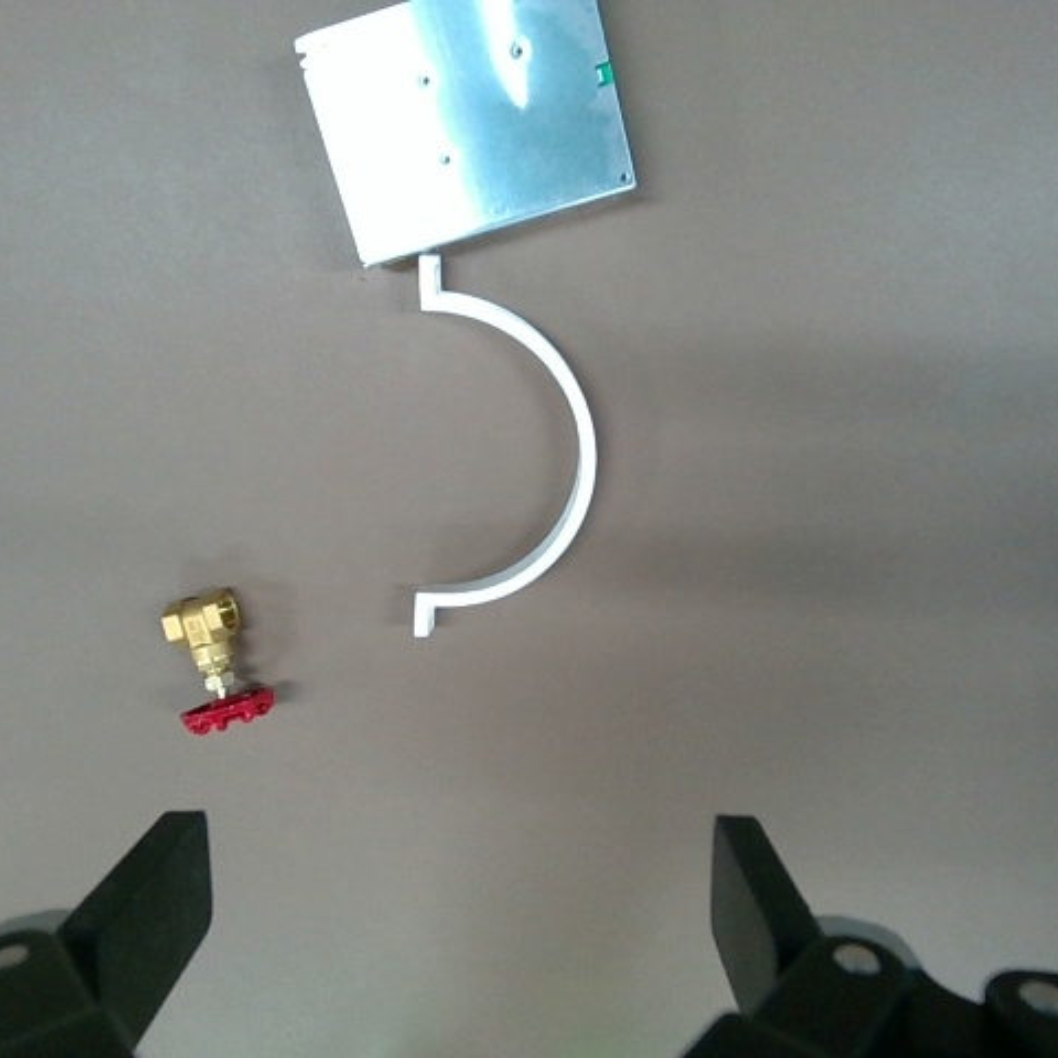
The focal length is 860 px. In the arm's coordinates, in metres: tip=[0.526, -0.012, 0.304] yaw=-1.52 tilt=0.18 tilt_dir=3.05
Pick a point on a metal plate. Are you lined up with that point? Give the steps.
Metal plate: pixel (470, 120)
Where the gripper would land: (509, 501)
Offset right in the picture ~ -0.013 m
Offset up in the picture ~ 0.183 m
Picture right, in the arm's axes = (cos(yaw), sin(yaw)) = (cos(-1.52), sin(-1.52)) = (0.051, -0.999)
Picture up, in the arm's axes = (-sin(yaw), cos(yaw)) = (0.999, 0.051)
Move = offset right * picture right + offset up * picture up = -0.013 * (0.051, -0.999) + 0.183 * (0.999, 0.051) = (0.182, 0.022) m
Target = tip + move = (0.526, -0.012) + (0.182, 0.022) = (0.708, 0.010) m
Distance to move = sqrt(0.182**2 + 0.022**2) = 0.183 m
Lined up (within 0.02 m)? 0.183 >= 0.02, so no
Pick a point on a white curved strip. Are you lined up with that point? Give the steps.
White curved strip: pixel (435, 298)
Where the gripper would land: (509, 501)
Offset right in the picture ~ -0.033 m
Offset up in the picture ~ 0.107 m
Picture right, in the arm's axes = (cos(yaw), sin(yaw)) = (cos(-1.52), sin(-1.52)) = (0.051, -0.999)
Picture up, in the arm's axes = (-sin(yaw), cos(yaw)) = (0.999, 0.051)
Move = offset right * picture right + offset up * picture up = -0.033 * (0.051, -0.999) + 0.107 * (0.999, 0.051) = (0.105, 0.038) m
Target = tip + move = (0.526, -0.012) + (0.105, 0.038) = (0.631, 0.026) m
Distance to move = sqrt(0.105**2 + 0.038**2) = 0.112 m
Lined up (within 0.02 m)? 0.112 >= 0.02, so no
